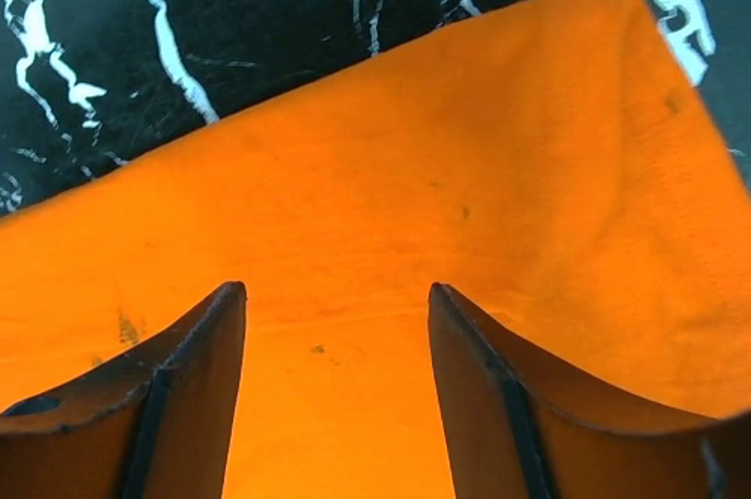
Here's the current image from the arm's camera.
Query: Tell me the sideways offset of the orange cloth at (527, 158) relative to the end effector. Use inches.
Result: Close to 2.3 inches to the right.
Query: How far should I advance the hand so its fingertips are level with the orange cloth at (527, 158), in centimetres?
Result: 4.9 centimetres more.
